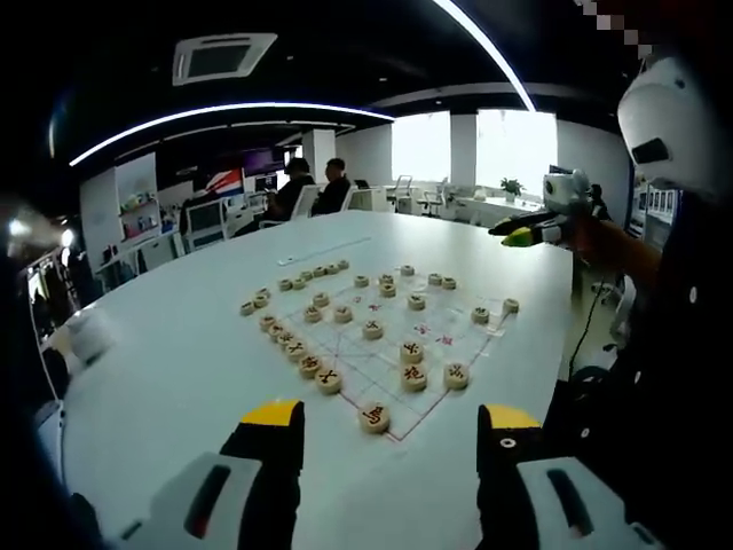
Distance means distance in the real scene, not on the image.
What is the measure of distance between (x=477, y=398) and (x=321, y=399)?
0.489 ft

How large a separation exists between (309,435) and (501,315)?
0.30 m

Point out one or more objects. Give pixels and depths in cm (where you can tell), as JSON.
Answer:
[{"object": "bench", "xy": [172, 344]}, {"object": "chessboard", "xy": [378, 344], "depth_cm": 28.5}]

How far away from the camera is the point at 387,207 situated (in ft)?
14.30

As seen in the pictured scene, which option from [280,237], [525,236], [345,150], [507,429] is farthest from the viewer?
[345,150]

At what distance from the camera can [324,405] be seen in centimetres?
20.5

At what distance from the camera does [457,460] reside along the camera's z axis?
0.494 ft

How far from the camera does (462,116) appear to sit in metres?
3.62

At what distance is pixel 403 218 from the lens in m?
1.03

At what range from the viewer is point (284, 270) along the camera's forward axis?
20.13 inches

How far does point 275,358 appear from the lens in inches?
10.25

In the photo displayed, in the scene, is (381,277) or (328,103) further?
(328,103)

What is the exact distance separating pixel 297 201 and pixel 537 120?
14.207 ft

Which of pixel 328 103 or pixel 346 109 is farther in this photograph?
pixel 346 109

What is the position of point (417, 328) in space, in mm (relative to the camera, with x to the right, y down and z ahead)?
(43, 42, 312)

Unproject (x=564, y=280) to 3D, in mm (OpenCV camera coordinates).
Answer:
(412, -37, 442)

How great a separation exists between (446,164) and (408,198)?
1.16m

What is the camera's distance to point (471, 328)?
1.009ft
